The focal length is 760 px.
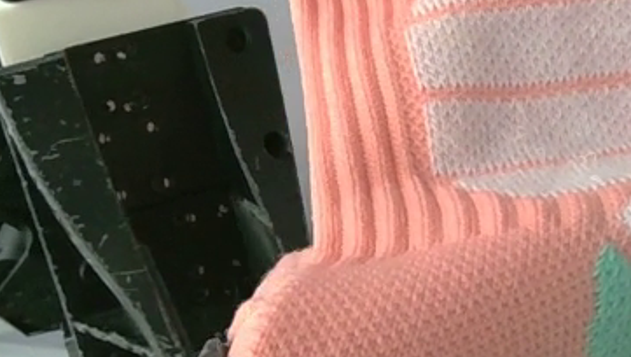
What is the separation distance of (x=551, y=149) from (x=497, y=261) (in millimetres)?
31

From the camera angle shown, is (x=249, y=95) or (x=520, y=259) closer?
(x=520, y=259)

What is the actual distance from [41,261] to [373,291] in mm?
261

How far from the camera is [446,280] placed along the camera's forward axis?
10.2 cm

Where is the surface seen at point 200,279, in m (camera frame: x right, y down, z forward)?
(-0.031, 0.027, 0.199)

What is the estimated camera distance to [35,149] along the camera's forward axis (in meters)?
0.195

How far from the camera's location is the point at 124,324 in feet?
0.691

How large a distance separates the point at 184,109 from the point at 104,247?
4.6 cm

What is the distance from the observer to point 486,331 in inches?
3.98

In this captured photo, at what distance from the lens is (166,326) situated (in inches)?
7.04

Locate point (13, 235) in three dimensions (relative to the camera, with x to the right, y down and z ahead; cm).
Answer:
(-13.8, 2.6, 33.7)

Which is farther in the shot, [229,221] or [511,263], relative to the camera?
[229,221]

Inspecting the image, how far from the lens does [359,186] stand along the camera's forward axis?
4.77 inches

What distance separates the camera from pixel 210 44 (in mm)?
216

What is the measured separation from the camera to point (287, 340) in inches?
3.69

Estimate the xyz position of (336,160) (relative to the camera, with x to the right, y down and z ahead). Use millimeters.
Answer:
(3, -3, 125)

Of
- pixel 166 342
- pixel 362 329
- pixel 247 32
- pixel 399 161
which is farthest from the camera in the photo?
pixel 247 32

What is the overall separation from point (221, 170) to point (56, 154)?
0.144 feet

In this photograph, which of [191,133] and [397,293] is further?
[191,133]

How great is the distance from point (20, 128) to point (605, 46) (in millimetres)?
141

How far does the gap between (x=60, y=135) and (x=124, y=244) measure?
0.113 feet

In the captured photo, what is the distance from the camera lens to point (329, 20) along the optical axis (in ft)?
0.441

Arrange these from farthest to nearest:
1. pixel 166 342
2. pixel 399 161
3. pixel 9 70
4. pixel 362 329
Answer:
pixel 9 70 > pixel 166 342 > pixel 399 161 > pixel 362 329
